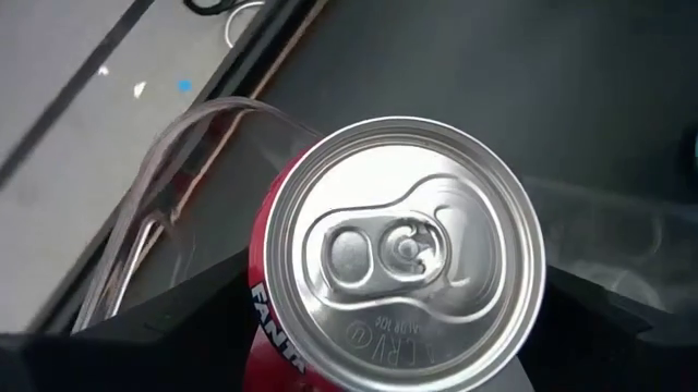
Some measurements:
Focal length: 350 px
I need to know whether the upright red can @ 398,261 is less than 0.02 m from the hand's fingertips. Write 1 for yes and 0 for no.
0

